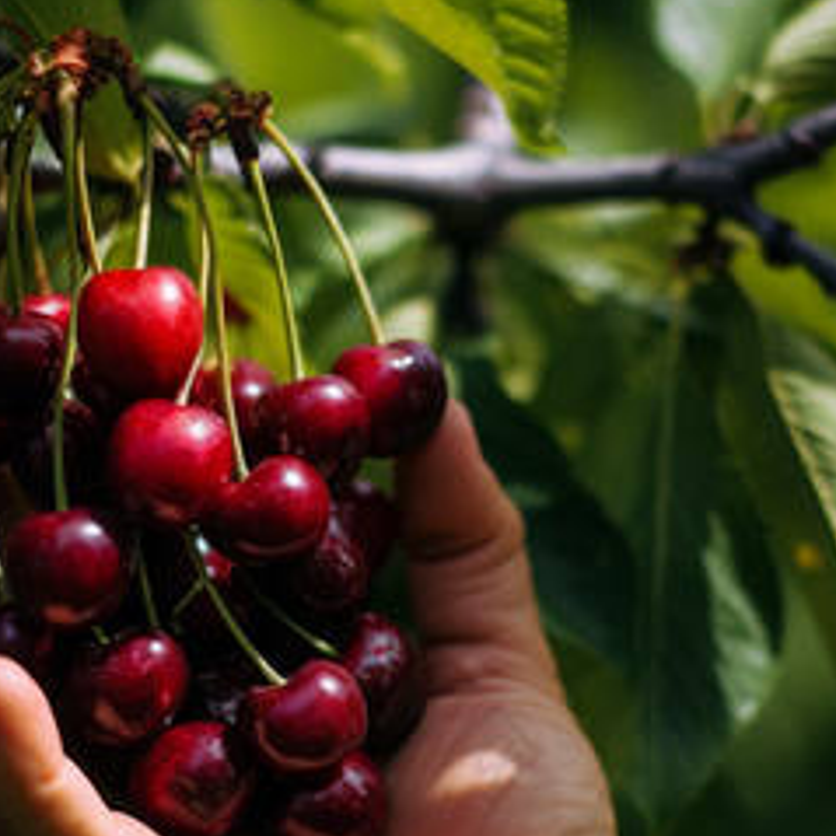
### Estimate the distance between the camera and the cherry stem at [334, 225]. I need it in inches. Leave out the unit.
13.1

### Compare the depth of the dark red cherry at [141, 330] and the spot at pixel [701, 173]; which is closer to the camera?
dark red cherry at [141, 330]

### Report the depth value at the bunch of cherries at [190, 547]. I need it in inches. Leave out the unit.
12.5

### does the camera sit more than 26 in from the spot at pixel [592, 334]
No.

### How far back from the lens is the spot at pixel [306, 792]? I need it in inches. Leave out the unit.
12.4

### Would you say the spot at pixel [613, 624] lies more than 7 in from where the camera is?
Yes.

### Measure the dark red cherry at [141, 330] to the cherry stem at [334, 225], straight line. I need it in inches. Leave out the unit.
1.9

